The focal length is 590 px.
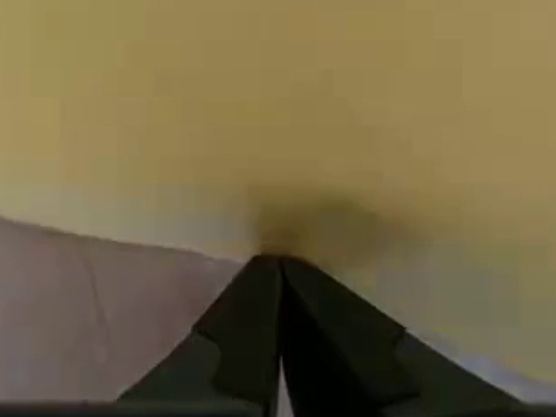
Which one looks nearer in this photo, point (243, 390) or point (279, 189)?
point (243, 390)

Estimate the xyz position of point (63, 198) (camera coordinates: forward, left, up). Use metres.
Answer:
(0.108, 0.041, 0.002)

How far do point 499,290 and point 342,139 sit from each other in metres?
0.041

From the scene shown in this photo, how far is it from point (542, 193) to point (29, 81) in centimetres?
9.8

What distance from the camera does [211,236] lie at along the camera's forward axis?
114 millimetres

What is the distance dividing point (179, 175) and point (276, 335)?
1.82 inches

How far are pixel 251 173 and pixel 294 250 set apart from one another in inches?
0.70

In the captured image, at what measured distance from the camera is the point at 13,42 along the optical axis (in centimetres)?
10.4

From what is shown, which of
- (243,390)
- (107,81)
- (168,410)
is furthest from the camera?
(107,81)

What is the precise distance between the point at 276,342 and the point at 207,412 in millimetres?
39

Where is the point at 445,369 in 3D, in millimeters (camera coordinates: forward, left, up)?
(67, -18, -18)

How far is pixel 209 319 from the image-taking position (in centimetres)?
7.7

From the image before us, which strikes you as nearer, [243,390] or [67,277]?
[243,390]

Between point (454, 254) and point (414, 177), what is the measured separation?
0.055 ft

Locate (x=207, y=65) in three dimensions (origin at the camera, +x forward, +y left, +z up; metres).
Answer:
(0.107, 0.013, 0.027)

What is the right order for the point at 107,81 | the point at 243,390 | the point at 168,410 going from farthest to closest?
the point at 107,81, the point at 243,390, the point at 168,410

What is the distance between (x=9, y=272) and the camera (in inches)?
4.14

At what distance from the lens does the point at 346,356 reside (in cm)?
6.9

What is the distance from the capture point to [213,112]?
10.9 cm

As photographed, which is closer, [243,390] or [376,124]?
[243,390]

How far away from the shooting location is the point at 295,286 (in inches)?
3.53

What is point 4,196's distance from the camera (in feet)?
0.350

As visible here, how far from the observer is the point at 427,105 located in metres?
0.110
